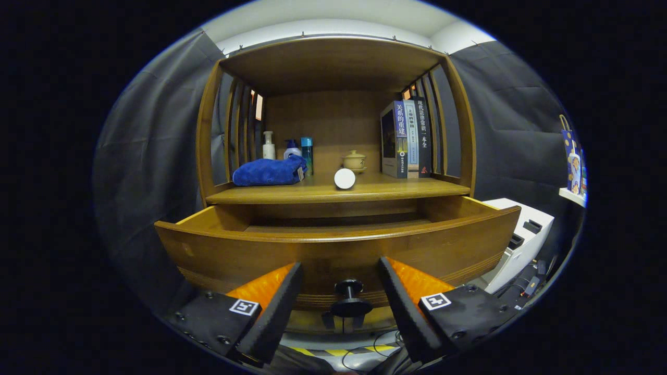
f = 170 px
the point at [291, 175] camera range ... 400 millimetres
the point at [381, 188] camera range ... 318 millimetres
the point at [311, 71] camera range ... 373 millimetres
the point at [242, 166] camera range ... 407 millimetres
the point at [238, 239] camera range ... 144 millimetres
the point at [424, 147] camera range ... 423 millimetres
